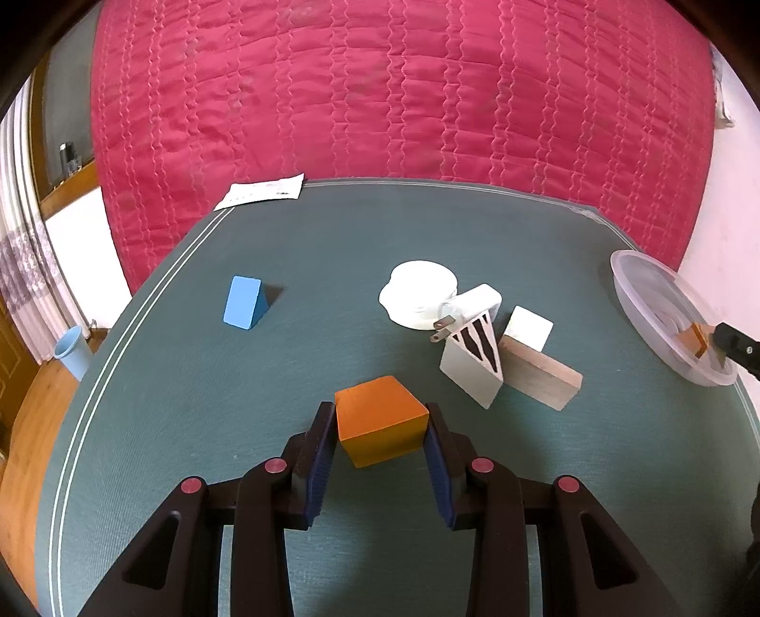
Q1. A pointer held at the wooden block at x=534, y=373 should indicate the orange block at x=381, y=420. Which way in the image does it aim horizontally, left or right?
A. right B. left
A1. B

Q2. If a crop box centered on the orange block at x=381, y=420 were slid until it was centered on the wooden block at x=534, y=373, would it slide right or left?
A. left B. right
A2. B

